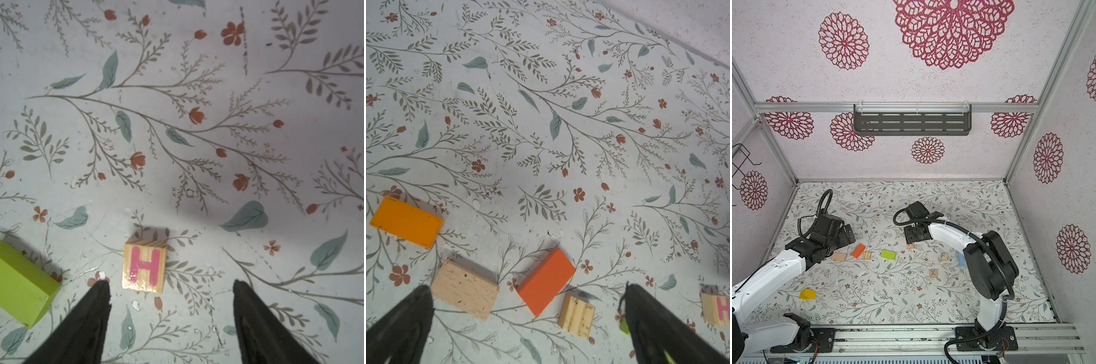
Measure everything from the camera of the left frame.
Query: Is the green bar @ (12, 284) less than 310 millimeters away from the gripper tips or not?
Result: Yes
